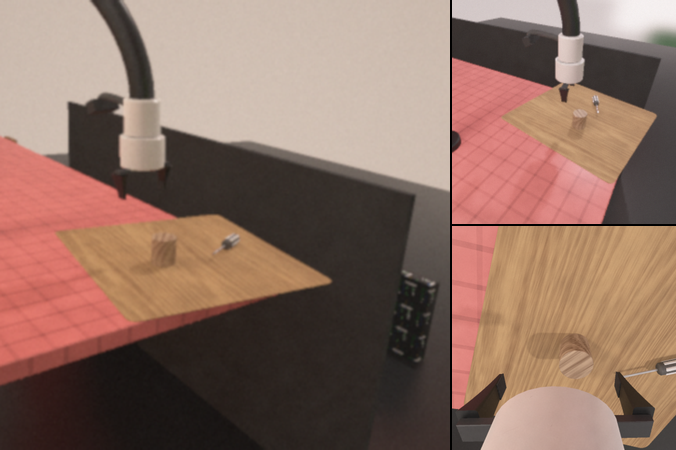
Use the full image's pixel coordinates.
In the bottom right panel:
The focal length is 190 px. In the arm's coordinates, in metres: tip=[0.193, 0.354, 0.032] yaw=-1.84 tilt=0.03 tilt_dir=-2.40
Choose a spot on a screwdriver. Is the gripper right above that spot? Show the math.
Screwdriver: pixel (669, 367)
Going straight down, the gripper lands at: (561, 322)
Gap right in the image ≈ 0.166 m
Gap up in the image ≈ -0.070 m
Image right, in the arm's axes = (cos(yaw), sin(yaw)) = (cos(-1.84), sin(-1.84)) = (-0.266, -0.964)
Image up, in the arm's axes = (-sin(yaw), cos(yaw)) = (0.964, -0.266)
Move = gap right × image right + gap up × image up = 0.166 × (-0.266, -0.964) + (-0.070) × (0.964, -0.266) = (-0.112, -0.141) m
Target = tip + move = (0.193, 0.354) + (-0.112, -0.141) = (0.081, 0.213) m
Distance to move = √((-0.112)² + (-0.141)²) = 0.180 m
Lined up (within 0.02 m)? 0.180 ≥ 0.02, so no
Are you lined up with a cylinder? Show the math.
Cylinder: pixel (575, 357)
Going straight down, the gripper lands at: (561, 322)
Gap right in the image ≈ 0.016 m
Gap up in the image ≈ -0.026 m
Image right, in the arm's axes = (cos(yaw), sin(yaw)) = (cos(-1.84), sin(-1.84)) = (-0.266, -0.964)
Image up, in the arm's axes = (-sin(yaw), cos(yaw)) = (0.964, -0.266)
Move = gap right × image right + gap up × image up = 0.016 × (-0.266, -0.964) + (-0.026) × (0.964, -0.266) = (-0.029, -0.009) m
Target = tip + move = (0.193, 0.354) + (-0.029, -0.009) = (0.164, 0.345) m
Distance to move = √((-0.029)² + (-0.009)²) = 0.030 m
Lined up (within 0.02 m)? 0.030 ≥ 0.02, so no
